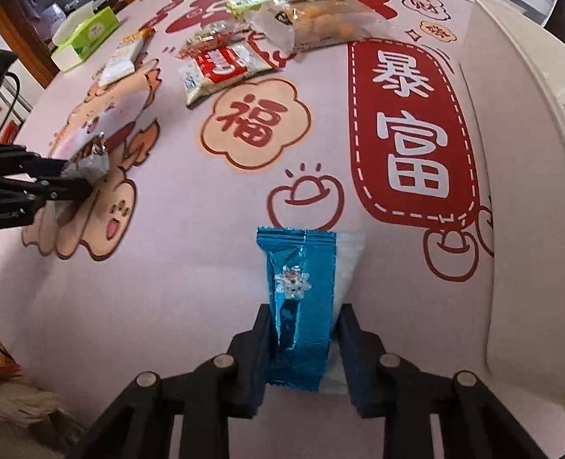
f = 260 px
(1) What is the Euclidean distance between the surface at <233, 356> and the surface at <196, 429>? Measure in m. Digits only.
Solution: 0.032
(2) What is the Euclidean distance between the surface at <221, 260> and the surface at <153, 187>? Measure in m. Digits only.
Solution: 0.079
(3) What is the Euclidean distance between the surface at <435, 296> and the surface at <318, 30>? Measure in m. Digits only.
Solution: 0.226
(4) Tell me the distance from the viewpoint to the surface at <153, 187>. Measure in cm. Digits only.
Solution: 17.0
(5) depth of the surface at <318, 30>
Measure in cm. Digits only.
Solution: 17.7
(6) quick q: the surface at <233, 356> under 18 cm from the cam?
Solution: Yes
